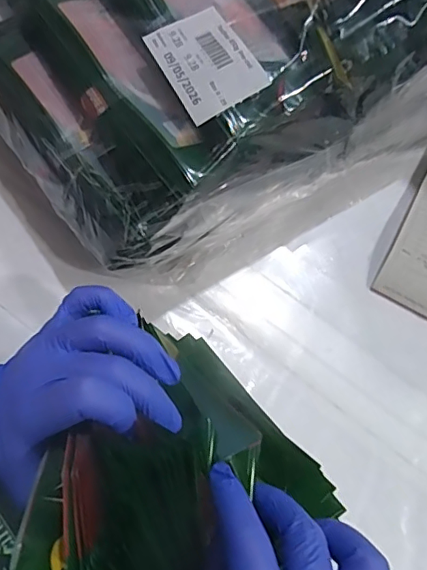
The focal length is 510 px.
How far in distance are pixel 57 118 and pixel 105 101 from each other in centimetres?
3.7

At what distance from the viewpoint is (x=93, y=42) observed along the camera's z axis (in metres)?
0.32

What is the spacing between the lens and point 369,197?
44.5cm

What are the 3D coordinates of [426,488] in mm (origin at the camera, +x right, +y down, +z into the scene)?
(137, 134, 353)

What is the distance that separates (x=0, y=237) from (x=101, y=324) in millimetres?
174

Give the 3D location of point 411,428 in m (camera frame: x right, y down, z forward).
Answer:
(0.134, 0.100, 0.370)

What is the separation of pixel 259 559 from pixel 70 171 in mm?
239

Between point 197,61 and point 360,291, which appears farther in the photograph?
point 360,291

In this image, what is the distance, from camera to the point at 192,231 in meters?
0.32

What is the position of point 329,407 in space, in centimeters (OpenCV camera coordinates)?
(7.9, 8.6, 36.9)

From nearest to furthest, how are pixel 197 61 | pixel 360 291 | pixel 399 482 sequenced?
pixel 197 61 < pixel 399 482 < pixel 360 291

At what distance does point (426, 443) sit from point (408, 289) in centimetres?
11.2

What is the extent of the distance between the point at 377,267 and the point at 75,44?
0.27m

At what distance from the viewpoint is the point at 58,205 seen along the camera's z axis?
33.6 cm

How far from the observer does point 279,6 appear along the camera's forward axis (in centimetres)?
34.2

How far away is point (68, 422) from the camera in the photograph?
23.1 cm

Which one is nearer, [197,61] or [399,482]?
[197,61]

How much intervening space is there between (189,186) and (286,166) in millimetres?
78

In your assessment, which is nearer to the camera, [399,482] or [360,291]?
[399,482]

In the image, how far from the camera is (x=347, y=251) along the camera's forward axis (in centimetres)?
42.3

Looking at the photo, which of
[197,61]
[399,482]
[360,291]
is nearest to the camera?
[197,61]

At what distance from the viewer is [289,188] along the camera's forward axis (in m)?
0.36

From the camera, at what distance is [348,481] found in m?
0.35
